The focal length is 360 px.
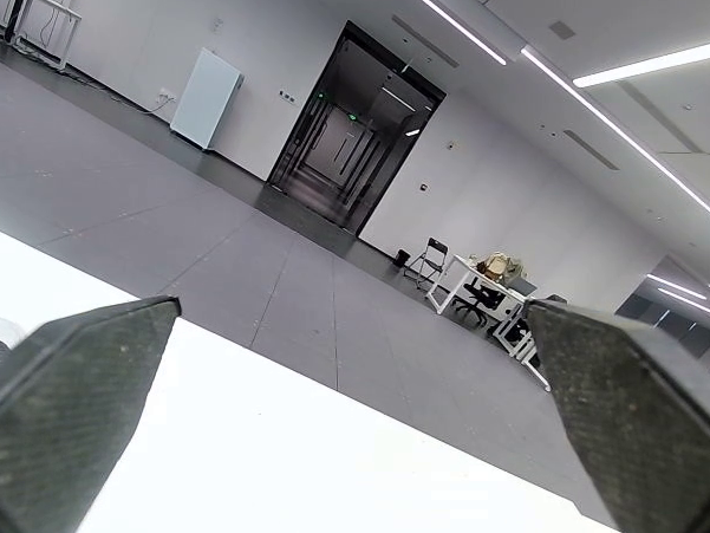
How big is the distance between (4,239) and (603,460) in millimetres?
485

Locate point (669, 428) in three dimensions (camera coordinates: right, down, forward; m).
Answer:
(0.047, 0.024, 0.052)

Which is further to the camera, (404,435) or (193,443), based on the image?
(404,435)

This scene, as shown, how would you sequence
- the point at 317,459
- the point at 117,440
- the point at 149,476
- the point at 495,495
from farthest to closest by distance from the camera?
the point at 495,495 → the point at 317,459 → the point at 149,476 → the point at 117,440

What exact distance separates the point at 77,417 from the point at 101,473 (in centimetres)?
1.5

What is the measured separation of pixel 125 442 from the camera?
76 mm

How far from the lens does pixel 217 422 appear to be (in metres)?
0.297

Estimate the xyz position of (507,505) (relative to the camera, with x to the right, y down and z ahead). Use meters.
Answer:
(0.185, 0.289, 0.422)

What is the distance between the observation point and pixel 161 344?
0.295 ft

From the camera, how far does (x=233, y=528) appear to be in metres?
0.229

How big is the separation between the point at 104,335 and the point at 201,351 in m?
0.322

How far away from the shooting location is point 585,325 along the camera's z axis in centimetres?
7.2

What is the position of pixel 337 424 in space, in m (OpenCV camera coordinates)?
(-0.019, 0.170, 0.376)

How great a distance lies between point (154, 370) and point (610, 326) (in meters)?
0.100

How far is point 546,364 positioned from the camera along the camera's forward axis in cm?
8.6

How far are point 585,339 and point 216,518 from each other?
258mm

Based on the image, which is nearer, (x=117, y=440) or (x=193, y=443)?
(x=117, y=440)

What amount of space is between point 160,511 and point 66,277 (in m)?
0.255

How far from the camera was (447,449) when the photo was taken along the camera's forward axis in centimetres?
45.3

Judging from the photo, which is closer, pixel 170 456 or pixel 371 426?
pixel 170 456

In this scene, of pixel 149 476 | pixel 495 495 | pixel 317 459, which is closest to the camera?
pixel 149 476

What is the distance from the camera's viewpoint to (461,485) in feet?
1.334

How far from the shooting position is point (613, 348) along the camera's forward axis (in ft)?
0.210
